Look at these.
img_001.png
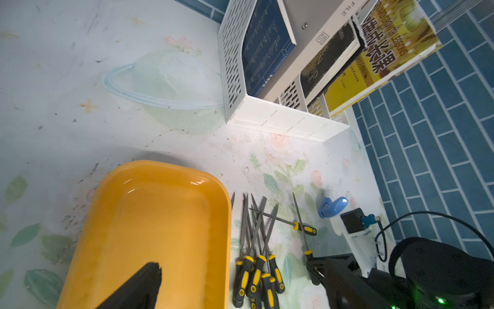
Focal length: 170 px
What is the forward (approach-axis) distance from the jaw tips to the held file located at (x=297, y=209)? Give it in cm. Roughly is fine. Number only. 26
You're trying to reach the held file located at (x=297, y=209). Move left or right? right
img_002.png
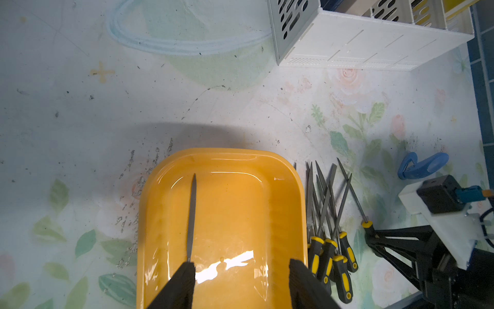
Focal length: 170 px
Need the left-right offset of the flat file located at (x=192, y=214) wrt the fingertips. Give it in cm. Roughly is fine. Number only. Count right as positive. -6
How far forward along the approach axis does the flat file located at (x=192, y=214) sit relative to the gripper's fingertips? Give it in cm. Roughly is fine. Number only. 10
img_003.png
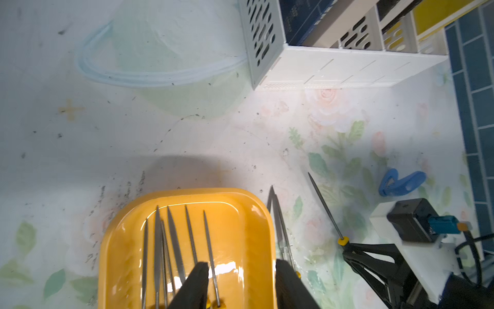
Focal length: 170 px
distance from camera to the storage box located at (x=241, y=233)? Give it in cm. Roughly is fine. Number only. 25
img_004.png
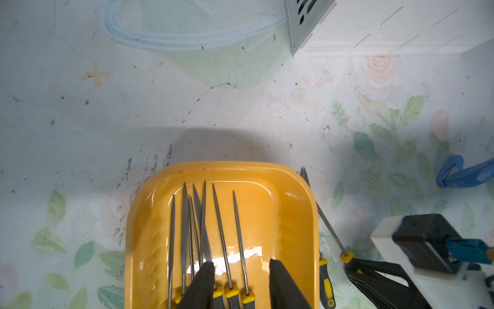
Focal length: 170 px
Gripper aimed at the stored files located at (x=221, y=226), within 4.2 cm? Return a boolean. False
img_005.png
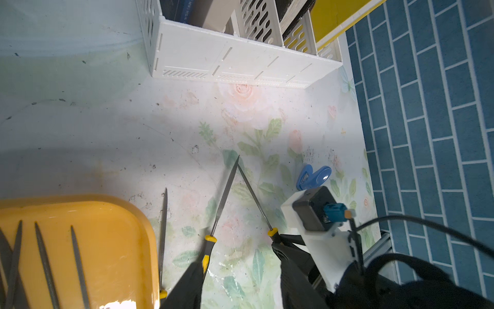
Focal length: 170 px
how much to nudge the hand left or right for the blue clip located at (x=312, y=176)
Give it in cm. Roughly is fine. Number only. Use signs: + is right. 14
